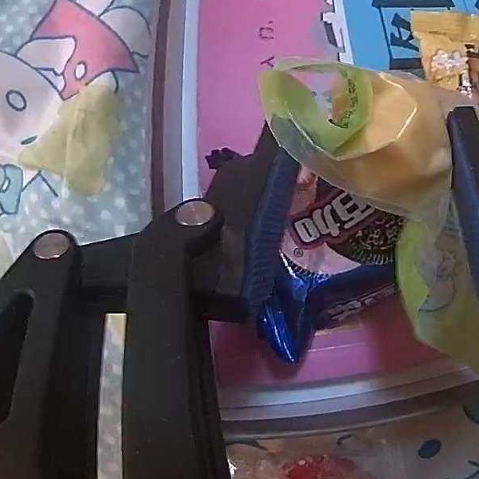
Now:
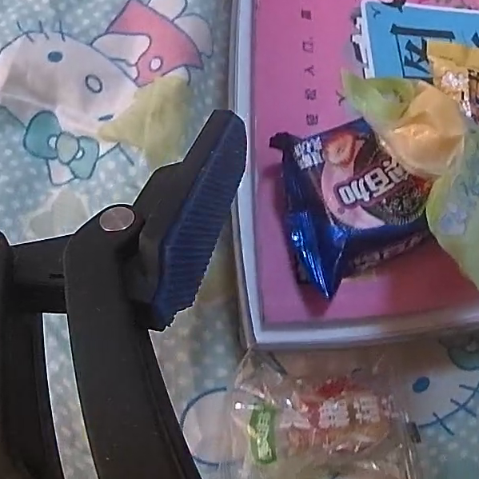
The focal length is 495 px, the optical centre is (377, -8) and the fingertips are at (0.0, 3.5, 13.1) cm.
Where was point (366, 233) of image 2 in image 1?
[335, 279]
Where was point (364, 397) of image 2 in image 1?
out of view
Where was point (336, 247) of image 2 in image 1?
[296, 299]
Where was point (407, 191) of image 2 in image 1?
[391, 218]
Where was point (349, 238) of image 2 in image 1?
[311, 288]
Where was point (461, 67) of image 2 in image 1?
[456, 43]
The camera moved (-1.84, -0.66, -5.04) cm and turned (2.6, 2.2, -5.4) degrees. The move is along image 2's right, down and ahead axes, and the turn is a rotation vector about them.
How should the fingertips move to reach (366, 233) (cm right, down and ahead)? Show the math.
Same point in image 1: (335, 279)
Lens distortion: too large to triangulate
Depth: about 15.9 cm
Right of the camera: about -0.4 cm
Down from the camera: about 8.4 cm
From the fingertips = (right, down, depth) - fingertips = (-0.4, 8.4, 15.9) - (0.0, 3.5, 13.1) = (-0.4, 4.9, 2.8) cm
If I closed now, would that point be between the fingertips? no
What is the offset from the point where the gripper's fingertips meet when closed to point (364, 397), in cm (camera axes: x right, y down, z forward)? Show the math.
Same point in image 1: out of view, so can't triangulate
Depth: about 12.2 cm
Right of the camera: about -0.4 cm
Down from the camera: about 13.3 cm
From the fingertips = (right, down, depth) - fingertips = (-0.4, 13.3, 12.2) - (0.0, 3.5, 13.1) = (-0.4, 9.8, -0.9) cm
If I closed now, would that point be between the fingertips? no
